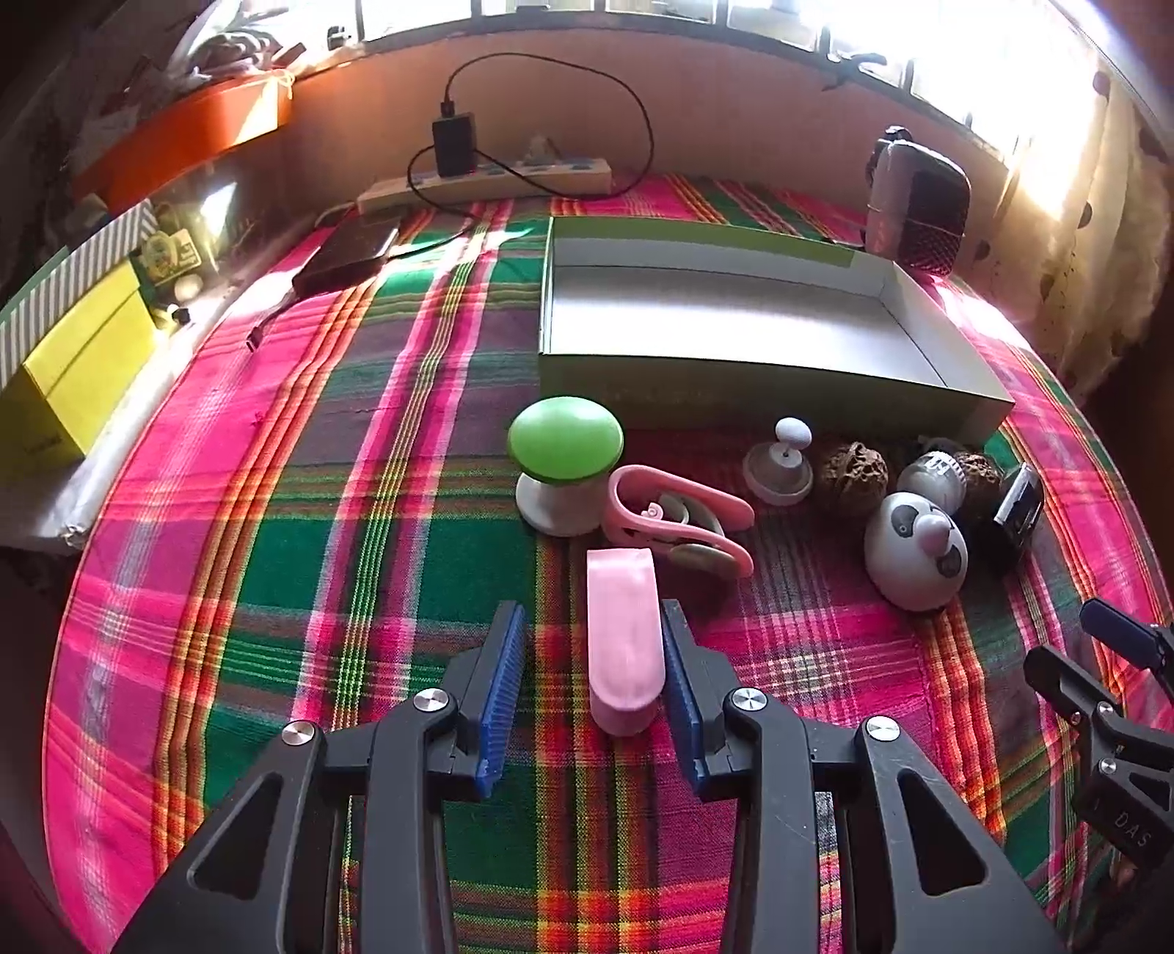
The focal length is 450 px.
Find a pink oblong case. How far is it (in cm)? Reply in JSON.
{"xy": [623, 638], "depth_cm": 10.2}
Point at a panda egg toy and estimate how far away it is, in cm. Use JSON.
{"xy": [913, 550], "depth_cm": 12.3}
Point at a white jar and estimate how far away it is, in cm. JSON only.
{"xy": [934, 476], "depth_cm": 13.3}
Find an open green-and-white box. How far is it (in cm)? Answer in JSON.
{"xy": [734, 381], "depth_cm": 15.3}
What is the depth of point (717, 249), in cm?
24.1
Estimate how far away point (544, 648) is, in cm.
12.3
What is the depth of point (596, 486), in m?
0.135
